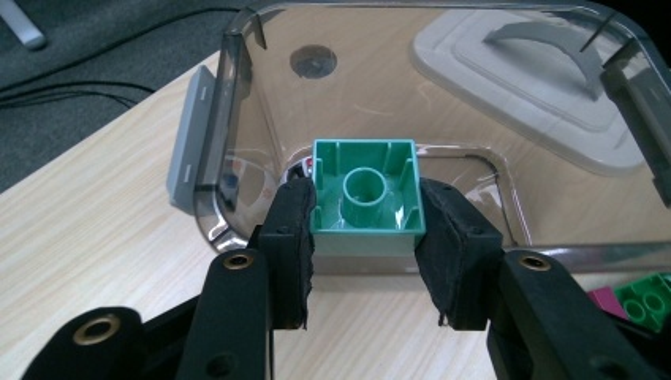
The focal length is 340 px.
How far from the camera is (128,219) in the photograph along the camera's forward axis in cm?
27.3

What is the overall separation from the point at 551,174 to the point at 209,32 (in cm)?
135.8

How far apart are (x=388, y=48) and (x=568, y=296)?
208 mm

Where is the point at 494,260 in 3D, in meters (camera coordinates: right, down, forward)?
(0.035, 0.015, 0.075)

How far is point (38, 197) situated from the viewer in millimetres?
280

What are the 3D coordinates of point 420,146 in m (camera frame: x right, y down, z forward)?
(0.076, -0.039, 0.309)

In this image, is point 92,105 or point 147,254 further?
point 92,105

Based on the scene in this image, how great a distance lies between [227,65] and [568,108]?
321 millimetres

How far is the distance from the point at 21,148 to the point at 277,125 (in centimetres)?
120.9

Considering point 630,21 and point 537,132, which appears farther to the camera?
point 537,132

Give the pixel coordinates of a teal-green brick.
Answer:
(364, 197)

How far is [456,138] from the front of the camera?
0.317 m

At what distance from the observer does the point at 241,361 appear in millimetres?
48

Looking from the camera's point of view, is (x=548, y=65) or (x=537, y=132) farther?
(x=548, y=65)

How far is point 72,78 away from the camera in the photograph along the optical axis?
117.9cm

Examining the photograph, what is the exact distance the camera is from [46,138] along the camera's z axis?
1065 mm

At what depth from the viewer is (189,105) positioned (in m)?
0.185

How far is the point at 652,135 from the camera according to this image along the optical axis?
0.182 m
